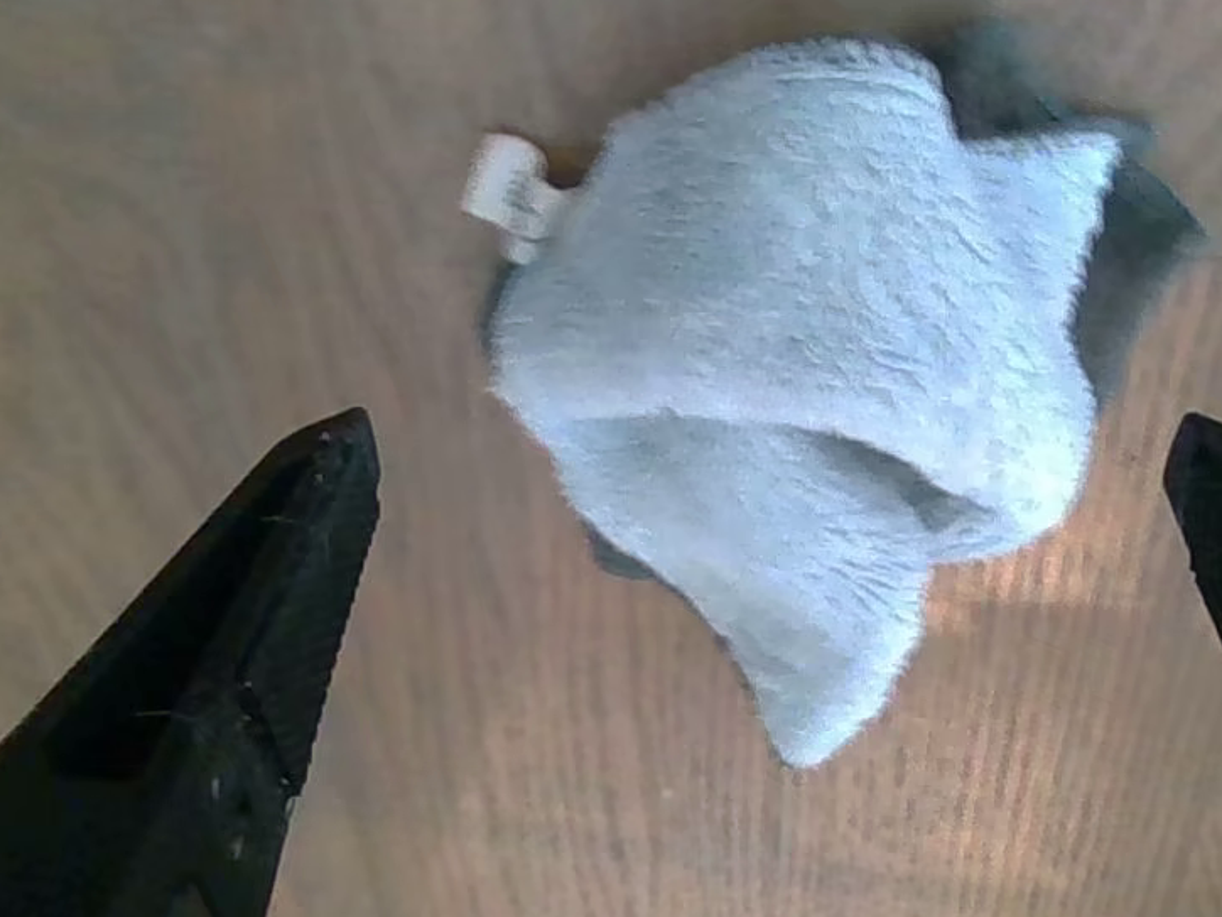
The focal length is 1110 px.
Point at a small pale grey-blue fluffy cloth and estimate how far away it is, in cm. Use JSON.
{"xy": [792, 380], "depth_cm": 16.4}
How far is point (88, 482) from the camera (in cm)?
26.6
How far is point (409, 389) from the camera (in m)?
0.252
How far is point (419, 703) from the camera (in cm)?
30.1
